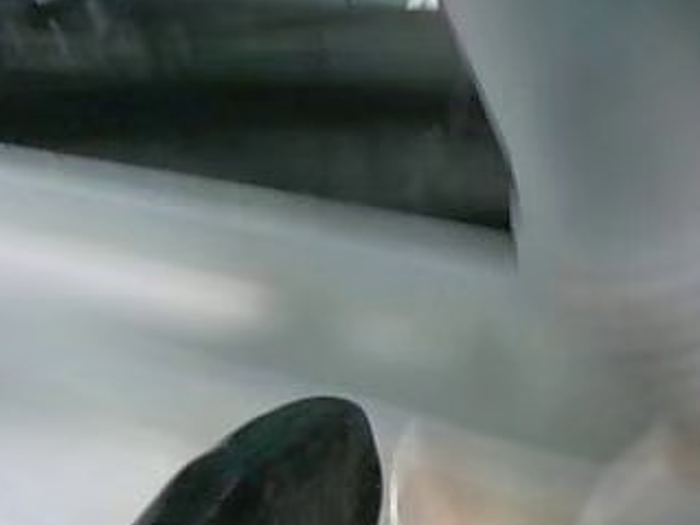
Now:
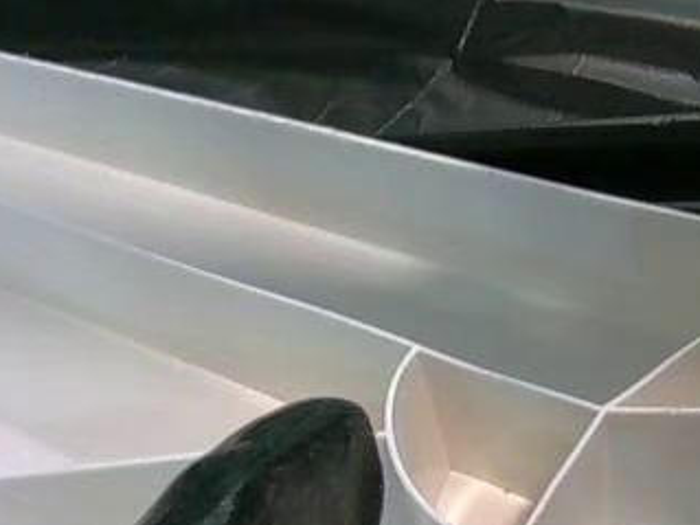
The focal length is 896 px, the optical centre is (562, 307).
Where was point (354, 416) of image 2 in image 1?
on the gripper
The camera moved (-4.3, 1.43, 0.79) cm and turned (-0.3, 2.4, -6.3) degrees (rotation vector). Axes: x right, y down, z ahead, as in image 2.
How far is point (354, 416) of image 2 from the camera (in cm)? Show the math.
Match in image 1: it moves with the camera, so can't triangulate
Estimated depth ≈ 9.9 cm
